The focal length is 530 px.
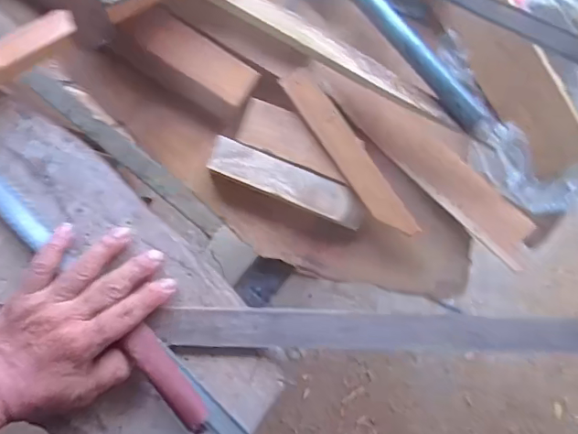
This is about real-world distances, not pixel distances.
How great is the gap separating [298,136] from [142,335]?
215 millimetres

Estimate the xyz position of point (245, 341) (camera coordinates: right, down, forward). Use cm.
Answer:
(-3.5, 9.9, 42.4)

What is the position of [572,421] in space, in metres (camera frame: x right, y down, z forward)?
(0.687, 0.496, 1.343)

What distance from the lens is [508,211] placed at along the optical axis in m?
0.507

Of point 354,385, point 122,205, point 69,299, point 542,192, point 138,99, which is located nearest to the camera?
point 69,299

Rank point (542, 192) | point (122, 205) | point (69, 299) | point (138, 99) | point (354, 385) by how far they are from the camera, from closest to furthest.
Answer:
point (69, 299) < point (122, 205) < point (138, 99) < point (542, 192) < point (354, 385)

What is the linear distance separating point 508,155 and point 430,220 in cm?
9.8

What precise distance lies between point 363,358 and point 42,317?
96.9 centimetres

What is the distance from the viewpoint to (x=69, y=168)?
0.413 m

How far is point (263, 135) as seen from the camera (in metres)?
0.474

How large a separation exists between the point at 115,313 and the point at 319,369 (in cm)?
90.3

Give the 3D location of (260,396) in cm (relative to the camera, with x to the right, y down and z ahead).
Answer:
(-2.3, 14.2, 42.8)

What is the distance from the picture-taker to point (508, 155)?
0.519m

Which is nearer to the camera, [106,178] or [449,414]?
[106,178]

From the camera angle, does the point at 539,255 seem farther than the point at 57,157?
Yes

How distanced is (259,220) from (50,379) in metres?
0.226

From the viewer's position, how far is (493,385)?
49.71 inches

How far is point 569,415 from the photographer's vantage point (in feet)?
4.384

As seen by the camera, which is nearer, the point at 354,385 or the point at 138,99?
the point at 138,99

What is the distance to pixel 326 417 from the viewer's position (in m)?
1.229

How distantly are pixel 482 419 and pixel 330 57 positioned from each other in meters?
1.108

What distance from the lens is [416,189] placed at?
0.527 metres

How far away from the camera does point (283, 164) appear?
478mm
